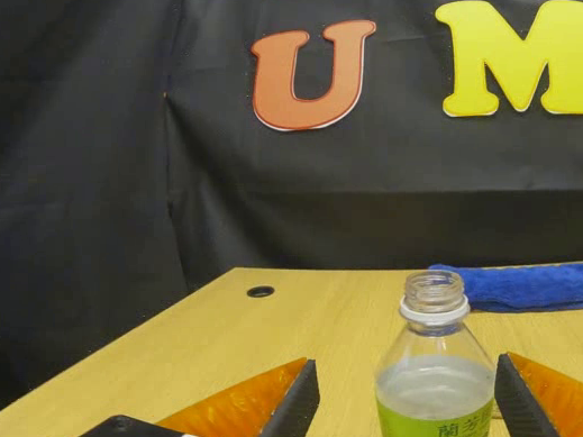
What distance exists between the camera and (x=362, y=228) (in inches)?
26.97

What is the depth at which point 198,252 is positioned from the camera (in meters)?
0.865

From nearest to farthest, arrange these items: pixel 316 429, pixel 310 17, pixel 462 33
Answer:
pixel 316 429 < pixel 462 33 < pixel 310 17

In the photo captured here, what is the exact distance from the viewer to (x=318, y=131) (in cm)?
70.2

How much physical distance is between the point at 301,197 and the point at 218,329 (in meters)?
0.349

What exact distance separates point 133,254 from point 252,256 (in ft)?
0.973

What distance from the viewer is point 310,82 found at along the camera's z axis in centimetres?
70.4

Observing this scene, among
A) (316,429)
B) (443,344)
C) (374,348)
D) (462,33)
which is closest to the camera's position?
(443,344)

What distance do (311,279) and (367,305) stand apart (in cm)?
18.6

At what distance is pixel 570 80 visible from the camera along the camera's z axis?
45.8cm

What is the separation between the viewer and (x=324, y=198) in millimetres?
703

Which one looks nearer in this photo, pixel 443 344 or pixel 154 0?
pixel 443 344

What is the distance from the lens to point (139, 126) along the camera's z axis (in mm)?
815

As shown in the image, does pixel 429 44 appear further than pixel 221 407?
Yes

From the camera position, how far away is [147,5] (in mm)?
771

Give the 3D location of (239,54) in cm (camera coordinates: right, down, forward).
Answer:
(-15.0, -43.2, 77.6)

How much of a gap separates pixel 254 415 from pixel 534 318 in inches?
16.41

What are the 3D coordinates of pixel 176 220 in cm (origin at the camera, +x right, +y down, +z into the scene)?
(-28.8, 0.6, 86.2)

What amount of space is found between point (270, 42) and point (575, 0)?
67.1 cm

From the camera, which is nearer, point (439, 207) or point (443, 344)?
point (443, 344)

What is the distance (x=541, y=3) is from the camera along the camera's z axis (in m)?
0.451

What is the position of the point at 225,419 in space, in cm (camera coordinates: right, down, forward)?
(-2.8, 7.3, 10.1)

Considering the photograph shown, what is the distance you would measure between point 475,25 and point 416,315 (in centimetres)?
65.9
